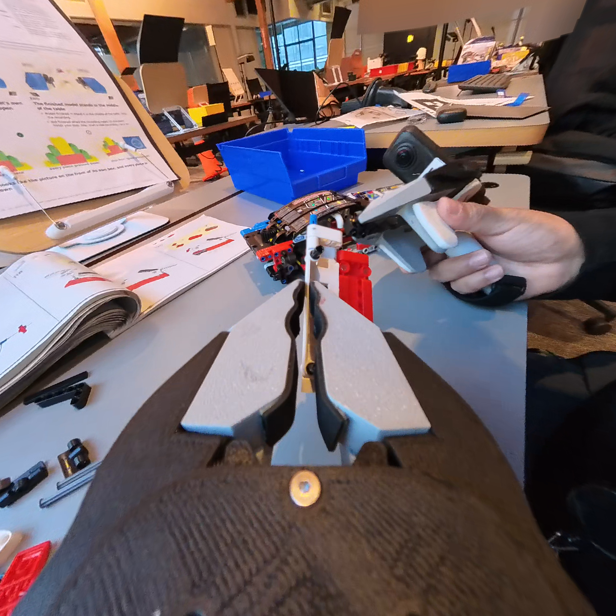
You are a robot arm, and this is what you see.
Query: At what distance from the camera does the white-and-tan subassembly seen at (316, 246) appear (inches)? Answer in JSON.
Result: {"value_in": 6.1}
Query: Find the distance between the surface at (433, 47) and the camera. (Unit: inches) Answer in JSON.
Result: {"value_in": 185.3}
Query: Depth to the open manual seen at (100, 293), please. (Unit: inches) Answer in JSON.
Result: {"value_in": 10.2}
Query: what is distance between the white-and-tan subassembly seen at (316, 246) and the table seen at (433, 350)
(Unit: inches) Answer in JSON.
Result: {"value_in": 5.5}
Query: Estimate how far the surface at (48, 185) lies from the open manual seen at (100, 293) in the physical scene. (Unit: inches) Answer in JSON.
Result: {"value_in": 9.9}
